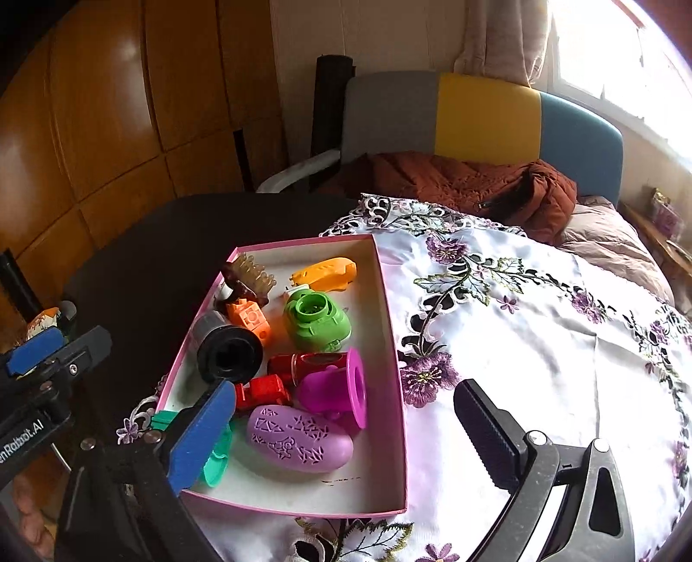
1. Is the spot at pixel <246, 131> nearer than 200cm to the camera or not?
yes
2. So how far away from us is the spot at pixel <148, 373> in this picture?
around 23.4cm
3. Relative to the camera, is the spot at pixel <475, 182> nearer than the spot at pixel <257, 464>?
no
